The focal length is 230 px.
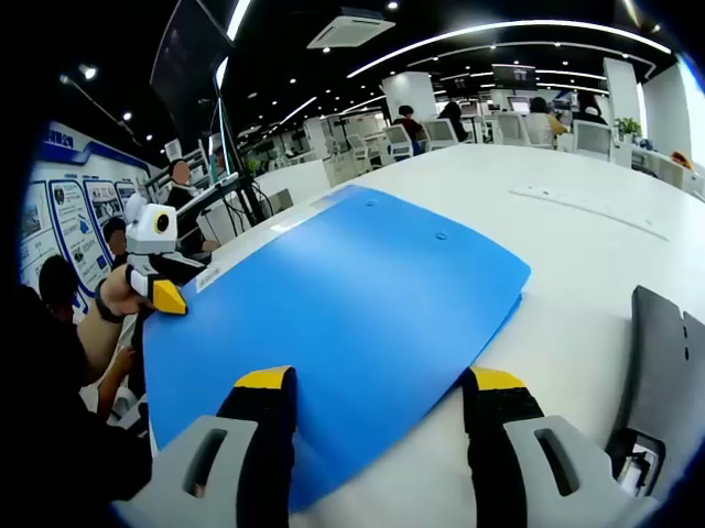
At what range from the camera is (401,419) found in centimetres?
10.1

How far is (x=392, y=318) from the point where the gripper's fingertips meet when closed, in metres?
0.030

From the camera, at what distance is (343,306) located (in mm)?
159

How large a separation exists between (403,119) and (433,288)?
3.628 metres

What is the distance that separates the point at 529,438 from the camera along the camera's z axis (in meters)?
0.048

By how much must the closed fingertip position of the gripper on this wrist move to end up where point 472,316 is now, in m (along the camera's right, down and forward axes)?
(0.051, -0.023, 0.012)

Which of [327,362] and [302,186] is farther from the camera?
[302,186]

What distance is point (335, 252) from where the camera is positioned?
0.198 metres

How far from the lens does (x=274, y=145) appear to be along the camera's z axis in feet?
17.201

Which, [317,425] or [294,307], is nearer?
[317,425]

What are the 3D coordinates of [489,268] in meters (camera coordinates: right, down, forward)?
(0.087, 0.002, 0.164)

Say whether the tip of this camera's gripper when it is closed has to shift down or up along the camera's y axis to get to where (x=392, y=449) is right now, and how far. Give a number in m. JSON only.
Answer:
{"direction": "down", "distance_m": 0.042}

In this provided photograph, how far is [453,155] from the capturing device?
2.234 feet

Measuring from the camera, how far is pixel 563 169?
40.2 centimetres

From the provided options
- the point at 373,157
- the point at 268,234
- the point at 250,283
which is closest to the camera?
the point at 250,283

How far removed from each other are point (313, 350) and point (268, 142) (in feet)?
22.102

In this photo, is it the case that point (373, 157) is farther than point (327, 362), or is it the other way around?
point (373, 157)

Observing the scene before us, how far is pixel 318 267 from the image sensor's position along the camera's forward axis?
0.189 m

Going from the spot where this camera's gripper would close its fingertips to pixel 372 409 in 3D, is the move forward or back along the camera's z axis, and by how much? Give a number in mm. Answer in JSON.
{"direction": "back", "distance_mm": 21}

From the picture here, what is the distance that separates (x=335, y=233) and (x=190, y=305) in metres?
0.168

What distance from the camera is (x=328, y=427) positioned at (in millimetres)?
99

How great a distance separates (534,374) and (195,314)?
0.896 ft

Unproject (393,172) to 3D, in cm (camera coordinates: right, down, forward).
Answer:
(4.9, -26.7, 61.6)

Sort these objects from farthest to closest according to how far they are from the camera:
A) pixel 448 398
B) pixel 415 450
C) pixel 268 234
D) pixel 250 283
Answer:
pixel 268 234 > pixel 250 283 > pixel 448 398 > pixel 415 450

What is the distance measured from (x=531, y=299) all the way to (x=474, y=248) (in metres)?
0.065

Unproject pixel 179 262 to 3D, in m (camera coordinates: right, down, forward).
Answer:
(-0.265, -0.006, 0.229)

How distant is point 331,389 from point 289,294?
8.5 cm
